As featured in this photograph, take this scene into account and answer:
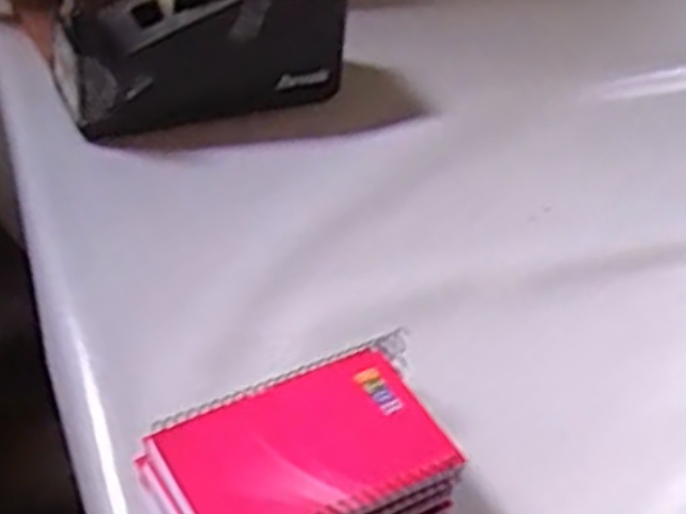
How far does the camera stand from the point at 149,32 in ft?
2.38

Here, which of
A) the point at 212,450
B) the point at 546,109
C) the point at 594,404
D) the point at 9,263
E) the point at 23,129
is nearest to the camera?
the point at 212,450

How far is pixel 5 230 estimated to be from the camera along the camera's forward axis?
1158 millimetres

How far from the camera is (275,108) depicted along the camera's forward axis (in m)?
0.77

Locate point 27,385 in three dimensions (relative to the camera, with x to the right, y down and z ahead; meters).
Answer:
(-0.376, 0.154, 1.249)

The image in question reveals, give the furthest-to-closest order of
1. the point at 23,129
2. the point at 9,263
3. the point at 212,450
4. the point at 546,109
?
the point at 9,263 → the point at 546,109 → the point at 23,129 → the point at 212,450

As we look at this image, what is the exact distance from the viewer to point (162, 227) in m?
0.68

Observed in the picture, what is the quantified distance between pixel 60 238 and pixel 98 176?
0.06 m

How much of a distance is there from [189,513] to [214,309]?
18.6cm

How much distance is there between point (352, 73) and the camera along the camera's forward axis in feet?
2.63

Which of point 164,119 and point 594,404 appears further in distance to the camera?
point 164,119

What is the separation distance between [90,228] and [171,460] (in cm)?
22.9

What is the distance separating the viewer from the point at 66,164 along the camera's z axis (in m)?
0.71

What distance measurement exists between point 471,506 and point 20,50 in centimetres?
47.5

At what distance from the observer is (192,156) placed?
74.0 cm

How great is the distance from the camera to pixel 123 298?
63.8 cm

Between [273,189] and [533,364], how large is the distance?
208mm

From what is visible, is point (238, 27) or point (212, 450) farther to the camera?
point (238, 27)

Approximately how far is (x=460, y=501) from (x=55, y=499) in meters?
0.89

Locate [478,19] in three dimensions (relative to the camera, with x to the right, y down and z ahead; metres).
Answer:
(0.128, -0.223, 1.008)

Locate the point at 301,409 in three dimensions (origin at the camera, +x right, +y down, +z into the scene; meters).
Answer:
(-0.020, 0.075, 0.518)

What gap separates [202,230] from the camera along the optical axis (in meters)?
0.68

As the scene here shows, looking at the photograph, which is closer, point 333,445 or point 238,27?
point 333,445
